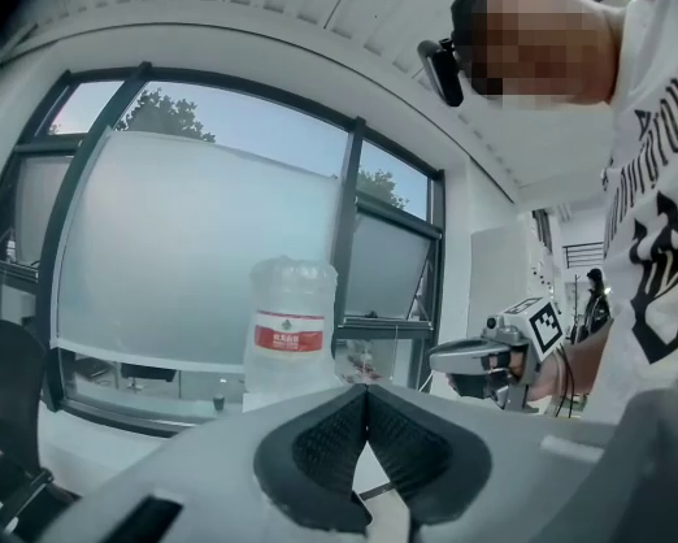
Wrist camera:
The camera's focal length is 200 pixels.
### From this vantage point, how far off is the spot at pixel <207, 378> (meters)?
1.022

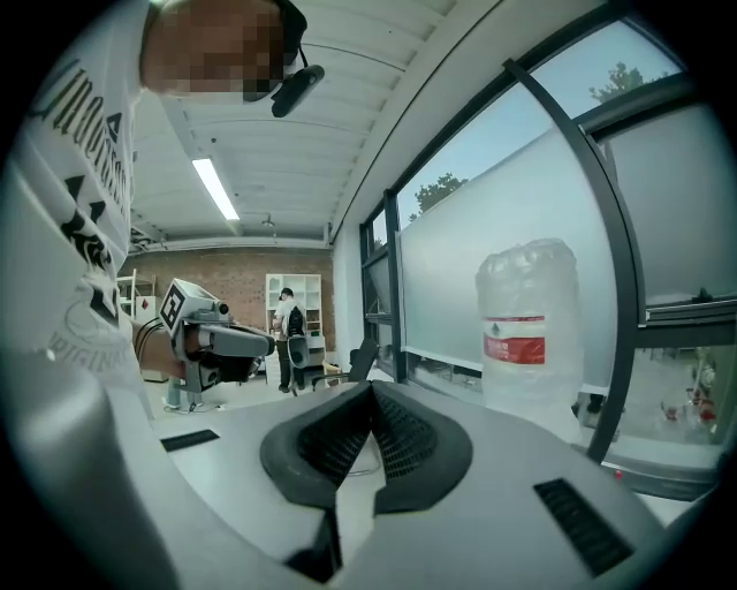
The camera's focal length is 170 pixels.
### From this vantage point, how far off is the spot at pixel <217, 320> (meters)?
0.223

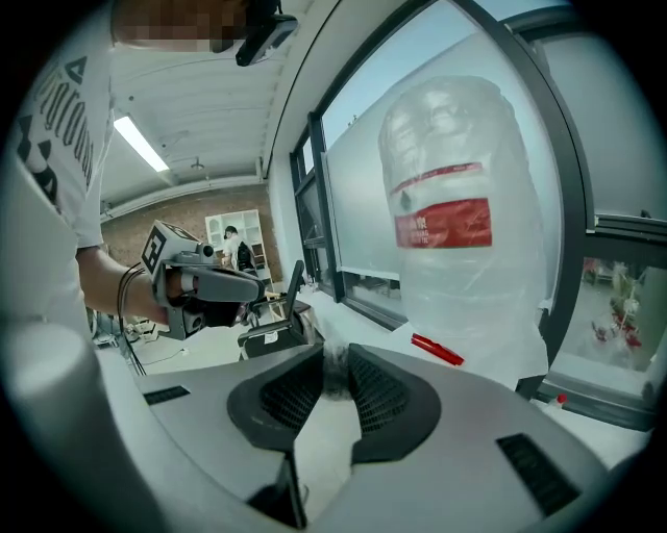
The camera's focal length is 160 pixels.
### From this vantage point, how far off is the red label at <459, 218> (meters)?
0.149

